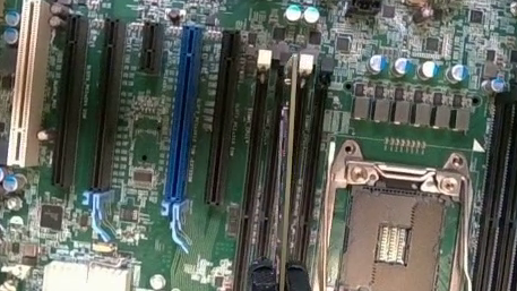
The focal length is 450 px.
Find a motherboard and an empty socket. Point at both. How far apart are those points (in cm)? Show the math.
Motherboard: at (141, 148), depth ≈ 23.7 cm
Empty socket: at (401, 238), depth ≈ 23.2 cm
Difference in the image plane ≈ 14.4 cm
Depth difference = 23.7 − 23.2 = 0.5 cm
Straight-line distance = √(difference in the image plane² + depth difference²) = √(14.4² + 0.5²) = 14.4 cm
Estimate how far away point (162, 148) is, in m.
0.237
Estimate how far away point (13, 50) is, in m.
0.233
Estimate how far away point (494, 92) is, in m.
0.224
